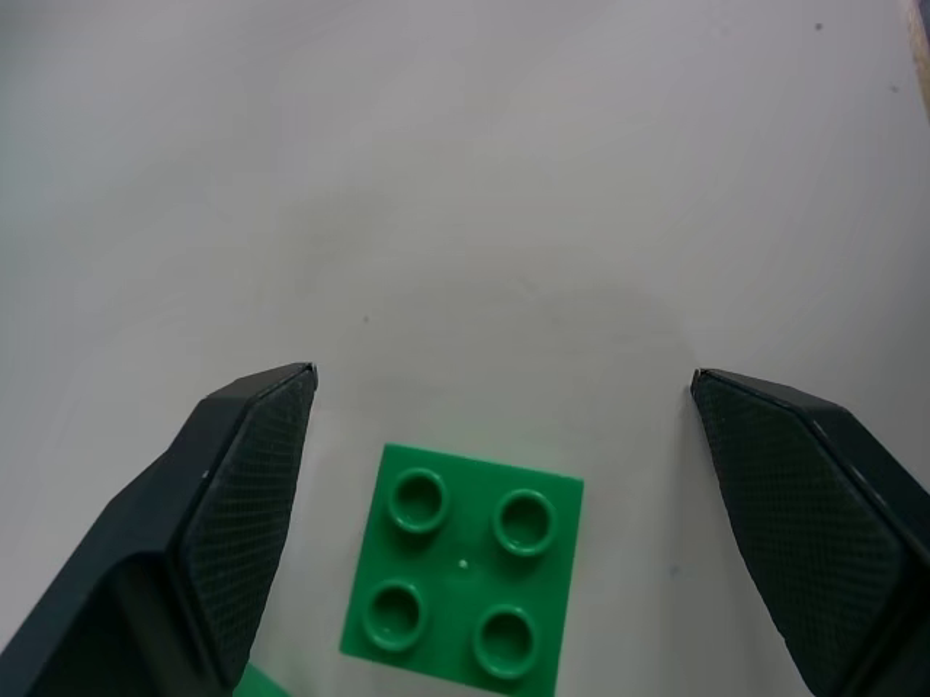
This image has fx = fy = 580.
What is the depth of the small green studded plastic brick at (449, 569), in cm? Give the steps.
Physical span ~ 3.0 cm
Endpoints: (361, 553), (568, 591)
Span in pixels = sqrt((568 - 361)**2 + (591 - 553)**2) = 210 px
Depth = focal length * physical span / span in pixels = 580 * 3.0 / 210 = 8.3 cm
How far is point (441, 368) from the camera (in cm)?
11.0
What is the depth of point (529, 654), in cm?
7.7
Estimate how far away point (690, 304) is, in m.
0.107
